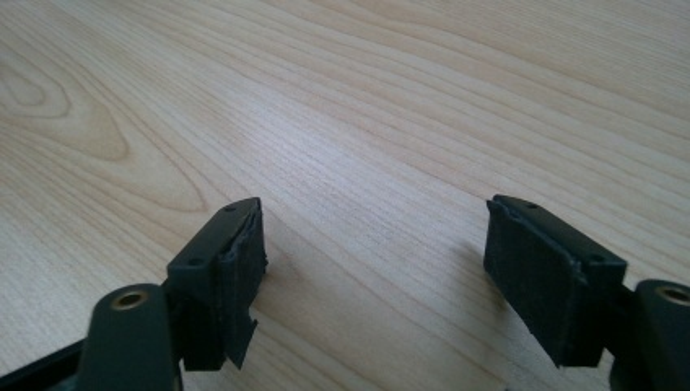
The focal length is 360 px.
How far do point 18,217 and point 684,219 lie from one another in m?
0.22

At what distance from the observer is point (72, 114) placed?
0.14m

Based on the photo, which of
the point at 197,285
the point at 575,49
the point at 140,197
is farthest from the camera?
the point at 575,49

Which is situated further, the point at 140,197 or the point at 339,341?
the point at 140,197

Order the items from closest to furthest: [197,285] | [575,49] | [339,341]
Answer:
1. [197,285]
2. [339,341]
3. [575,49]

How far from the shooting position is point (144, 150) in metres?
0.13

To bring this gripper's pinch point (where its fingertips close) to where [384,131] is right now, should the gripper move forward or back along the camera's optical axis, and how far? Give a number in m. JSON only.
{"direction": "forward", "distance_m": 0.021}

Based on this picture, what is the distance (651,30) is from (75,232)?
25.0cm

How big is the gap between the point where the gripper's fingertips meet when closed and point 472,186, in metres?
0.04

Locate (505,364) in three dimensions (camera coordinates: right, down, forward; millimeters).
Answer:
(42, 44, 92)

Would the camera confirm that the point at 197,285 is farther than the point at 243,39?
No

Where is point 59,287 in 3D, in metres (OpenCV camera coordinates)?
(-0.084, 0.027, 0.104)

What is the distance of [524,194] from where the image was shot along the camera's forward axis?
11.9cm

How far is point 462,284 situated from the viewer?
0.337ft

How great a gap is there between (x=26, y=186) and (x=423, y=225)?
0.14 meters

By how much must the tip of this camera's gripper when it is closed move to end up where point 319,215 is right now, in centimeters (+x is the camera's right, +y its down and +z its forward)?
(-1.7, 0.0, 0.2)

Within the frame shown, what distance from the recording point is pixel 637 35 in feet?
0.53

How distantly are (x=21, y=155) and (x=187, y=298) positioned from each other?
0.12 meters

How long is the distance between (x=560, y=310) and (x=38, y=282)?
0.14 m

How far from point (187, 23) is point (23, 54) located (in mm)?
72

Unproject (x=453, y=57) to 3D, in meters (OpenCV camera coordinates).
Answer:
(0.048, -0.060, 0.155)

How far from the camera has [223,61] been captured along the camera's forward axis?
153mm

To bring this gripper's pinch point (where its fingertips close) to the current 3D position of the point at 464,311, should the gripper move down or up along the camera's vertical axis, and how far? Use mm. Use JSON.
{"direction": "down", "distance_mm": 26}

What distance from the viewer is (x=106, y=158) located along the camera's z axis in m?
0.13

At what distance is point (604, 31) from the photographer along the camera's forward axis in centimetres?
16.4

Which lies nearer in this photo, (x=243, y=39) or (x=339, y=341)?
(x=339, y=341)

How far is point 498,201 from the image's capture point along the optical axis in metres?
0.09
